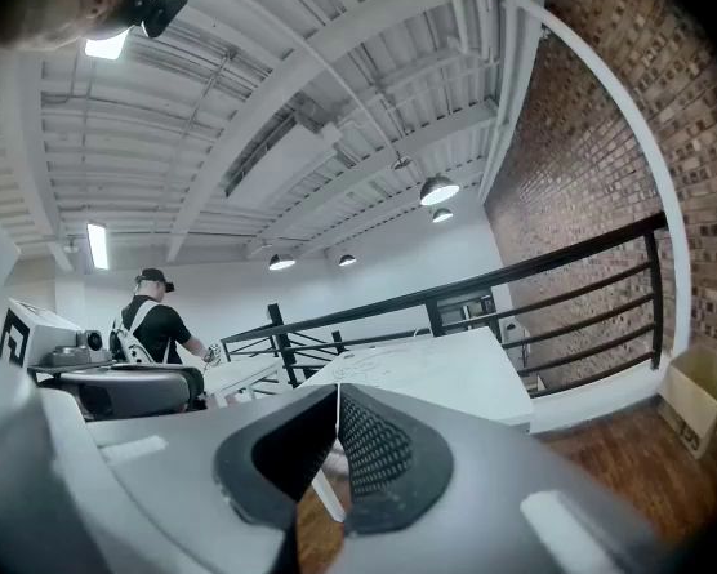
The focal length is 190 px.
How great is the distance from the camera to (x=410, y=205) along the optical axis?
5236 mm

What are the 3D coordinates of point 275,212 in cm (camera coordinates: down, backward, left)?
(-143.8, -338.3, 156.7)

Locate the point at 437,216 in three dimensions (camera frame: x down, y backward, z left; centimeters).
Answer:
(-162.8, -422.9, -183.8)

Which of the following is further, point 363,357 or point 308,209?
point 308,209

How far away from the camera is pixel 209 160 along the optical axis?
150.5cm

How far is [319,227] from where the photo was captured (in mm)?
4774

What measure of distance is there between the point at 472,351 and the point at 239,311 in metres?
4.433

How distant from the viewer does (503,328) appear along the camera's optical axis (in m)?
4.347

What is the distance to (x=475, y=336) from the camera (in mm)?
776

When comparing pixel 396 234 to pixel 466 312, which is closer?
pixel 466 312

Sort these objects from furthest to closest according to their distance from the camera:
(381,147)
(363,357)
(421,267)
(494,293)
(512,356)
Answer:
(421,267)
(494,293)
(512,356)
(381,147)
(363,357)

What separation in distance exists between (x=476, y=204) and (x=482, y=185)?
1.141 meters

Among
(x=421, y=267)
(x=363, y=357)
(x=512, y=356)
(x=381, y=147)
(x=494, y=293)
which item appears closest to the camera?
(x=363, y=357)

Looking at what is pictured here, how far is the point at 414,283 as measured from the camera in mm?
5597

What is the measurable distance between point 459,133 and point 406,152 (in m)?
0.776

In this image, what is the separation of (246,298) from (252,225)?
5.540 feet

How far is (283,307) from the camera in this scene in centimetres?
481.8

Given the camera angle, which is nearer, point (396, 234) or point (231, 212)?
point (231, 212)

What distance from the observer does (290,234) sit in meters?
4.546

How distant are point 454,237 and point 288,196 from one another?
4.330 m

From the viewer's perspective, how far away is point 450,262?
16.876ft

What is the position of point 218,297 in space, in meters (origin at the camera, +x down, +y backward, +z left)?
(0.214, -3.536, 2.955)

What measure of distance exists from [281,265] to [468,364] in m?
3.623
